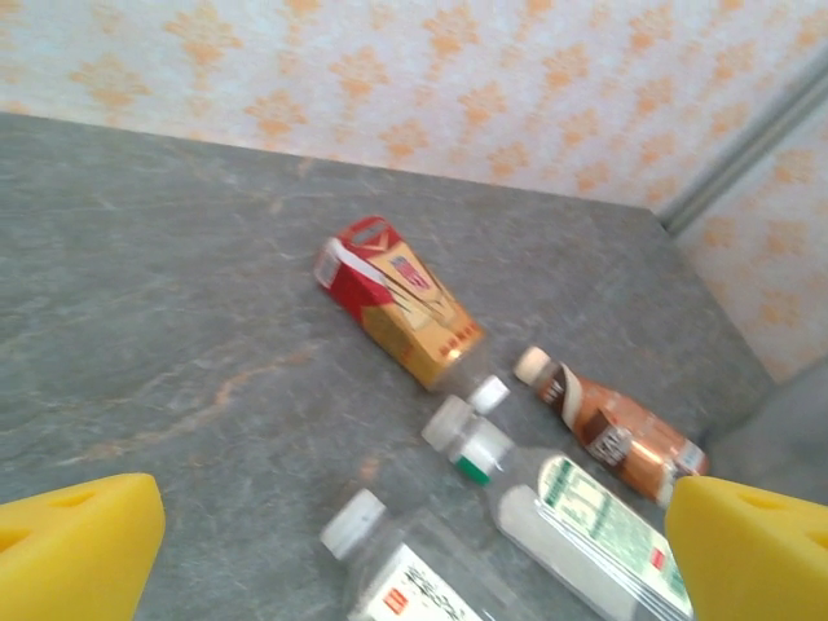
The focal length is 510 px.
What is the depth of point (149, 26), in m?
0.411
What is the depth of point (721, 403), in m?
0.561
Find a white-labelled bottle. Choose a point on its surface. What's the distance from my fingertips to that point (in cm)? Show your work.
Where the fingertips would meet: pixel (414, 500), depth ≈ 9.4 cm
White-labelled bottle: pixel (550, 507), depth ≈ 32.2 cm
Ahead = object depth - fingertip depth = 32.2 - 9.4 = 22.8 cm
Right of the fingertips ≈ 9.0 cm
Down from the fingertips ≈ 9.0 cm
Total distance = √(ahead² + right² + down²) = √(22.8² + 9.0² + 9.0²) = 26.1 cm
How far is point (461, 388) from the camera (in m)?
0.392
